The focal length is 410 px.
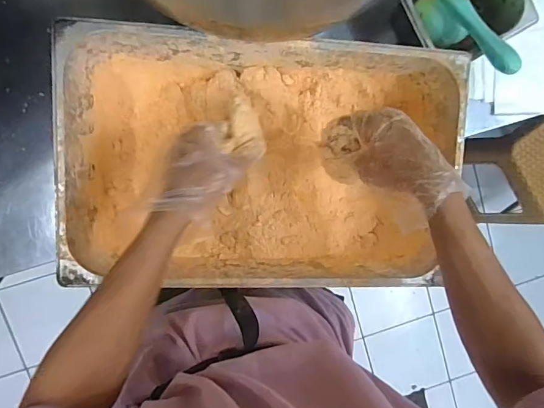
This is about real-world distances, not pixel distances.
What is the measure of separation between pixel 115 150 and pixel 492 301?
0.544 metres

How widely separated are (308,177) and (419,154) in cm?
23.6

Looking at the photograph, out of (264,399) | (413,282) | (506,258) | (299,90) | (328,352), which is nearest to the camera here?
(264,399)

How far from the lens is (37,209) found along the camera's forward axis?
666 mm

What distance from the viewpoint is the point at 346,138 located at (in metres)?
0.505

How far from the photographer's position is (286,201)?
0.616m

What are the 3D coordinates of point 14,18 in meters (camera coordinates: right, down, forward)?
(-0.376, -0.272, 0.626)

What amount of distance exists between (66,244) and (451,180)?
0.454 meters

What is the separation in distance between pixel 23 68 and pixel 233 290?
0.458m

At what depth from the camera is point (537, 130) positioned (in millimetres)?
1152

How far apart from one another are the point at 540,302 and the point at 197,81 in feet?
6.510

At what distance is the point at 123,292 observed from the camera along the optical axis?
1.350ft

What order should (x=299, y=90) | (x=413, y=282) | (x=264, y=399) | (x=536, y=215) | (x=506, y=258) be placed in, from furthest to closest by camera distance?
1. (x=506, y=258)
2. (x=536, y=215)
3. (x=299, y=90)
4. (x=413, y=282)
5. (x=264, y=399)

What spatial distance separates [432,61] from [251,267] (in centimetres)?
37.0

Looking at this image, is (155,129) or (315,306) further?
(155,129)

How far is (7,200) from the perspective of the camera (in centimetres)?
65.4

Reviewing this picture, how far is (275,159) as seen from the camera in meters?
0.602

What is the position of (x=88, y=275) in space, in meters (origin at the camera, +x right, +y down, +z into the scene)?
(-0.231, 0.091, 0.527)

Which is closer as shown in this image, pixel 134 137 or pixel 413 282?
pixel 413 282

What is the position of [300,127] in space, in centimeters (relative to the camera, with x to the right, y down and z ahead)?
(4.4, -11.4, 62.0)

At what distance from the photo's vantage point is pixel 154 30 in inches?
20.08

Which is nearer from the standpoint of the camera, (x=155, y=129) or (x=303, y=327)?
(x=303, y=327)

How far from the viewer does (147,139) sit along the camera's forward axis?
0.644m
